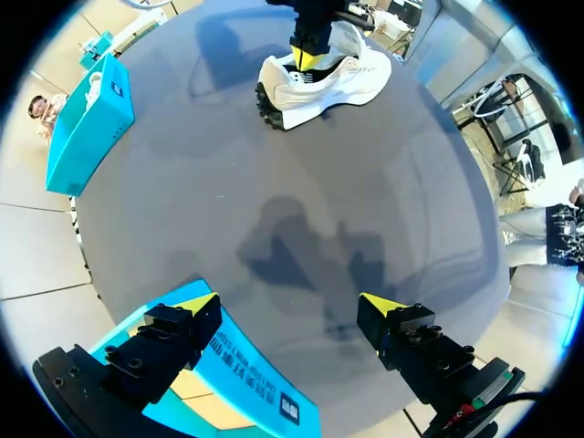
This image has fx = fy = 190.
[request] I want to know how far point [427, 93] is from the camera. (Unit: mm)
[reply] 300 millimeters
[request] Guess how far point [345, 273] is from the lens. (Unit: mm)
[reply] 284 millimeters
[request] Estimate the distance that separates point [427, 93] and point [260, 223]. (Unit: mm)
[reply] 496 millimeters
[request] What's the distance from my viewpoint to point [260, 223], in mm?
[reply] 288 millimeters
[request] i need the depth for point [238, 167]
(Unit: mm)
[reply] 293 millimeters
